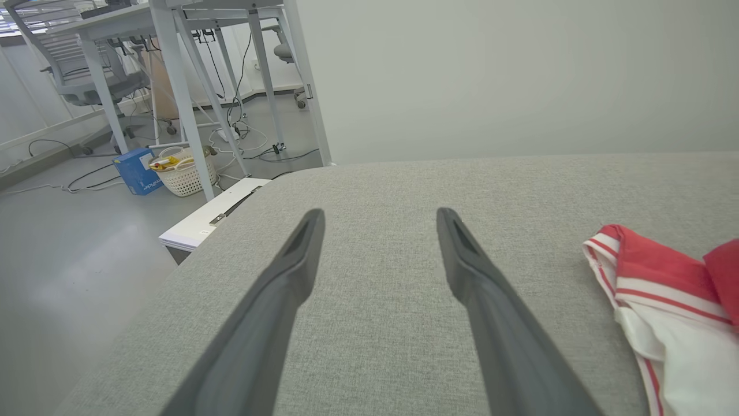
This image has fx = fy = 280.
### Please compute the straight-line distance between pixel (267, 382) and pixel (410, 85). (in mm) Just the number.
652

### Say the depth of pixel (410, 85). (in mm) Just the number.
632

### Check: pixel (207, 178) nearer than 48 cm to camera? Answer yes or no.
No

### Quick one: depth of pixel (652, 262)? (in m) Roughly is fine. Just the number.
0.19

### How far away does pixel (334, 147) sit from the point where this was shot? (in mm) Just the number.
776

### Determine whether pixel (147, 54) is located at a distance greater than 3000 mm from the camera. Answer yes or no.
No

